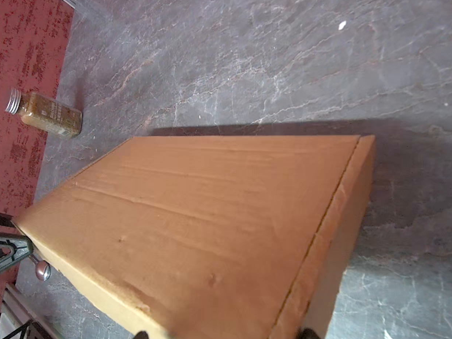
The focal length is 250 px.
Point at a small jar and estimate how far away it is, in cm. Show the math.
Position in the image: (40, 111)
Edges: (39, 128), (50, 98)
Apparent size = √((50 - 39)² + (128 - 98)²) = 32 px
Real size ≈ 5.7 cm
Distance = focal length × real size / apparent size = 250 × 5.7 / 32 = 44.5 cm
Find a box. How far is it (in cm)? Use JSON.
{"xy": [198, 233], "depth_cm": 14.1}
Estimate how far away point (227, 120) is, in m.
0.288
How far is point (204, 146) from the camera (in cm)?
22.7
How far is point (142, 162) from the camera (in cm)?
25.1
